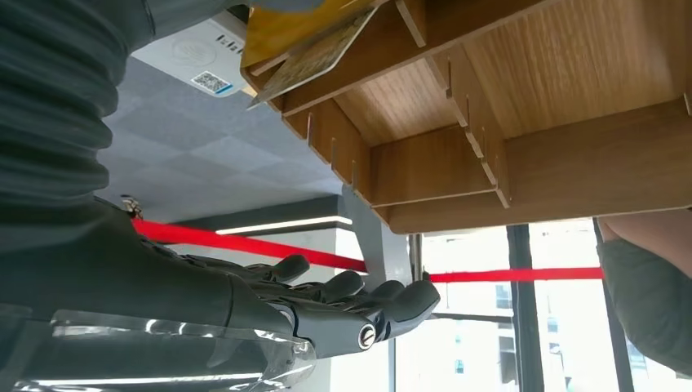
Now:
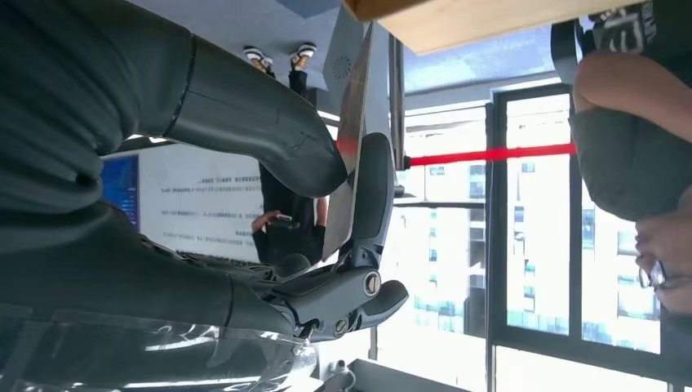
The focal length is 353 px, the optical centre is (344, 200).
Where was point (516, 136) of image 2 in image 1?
[540, 246]
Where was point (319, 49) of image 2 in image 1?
hidden
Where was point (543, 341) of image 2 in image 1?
out of view
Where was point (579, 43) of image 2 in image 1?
hidden
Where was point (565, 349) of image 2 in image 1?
out of view
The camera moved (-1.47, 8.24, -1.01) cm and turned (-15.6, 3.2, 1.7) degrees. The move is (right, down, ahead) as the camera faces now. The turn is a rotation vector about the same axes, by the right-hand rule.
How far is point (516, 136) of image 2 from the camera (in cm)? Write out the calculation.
Same point in image 1: (540, 246)
Lens distortion: small
With the camera's turn undone = (540, 246) rotated by (15.6, -3.2, -1.7) degrees = (515, 144)
Parallax in y = 144 - 136 = 8 px, too small to triangulate
Estimated depth ≈ 348.3 cm
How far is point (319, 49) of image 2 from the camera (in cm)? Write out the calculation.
Same point in image 1: hidden, so can't triangulate
Estimated depth ≈ 260.2 cm
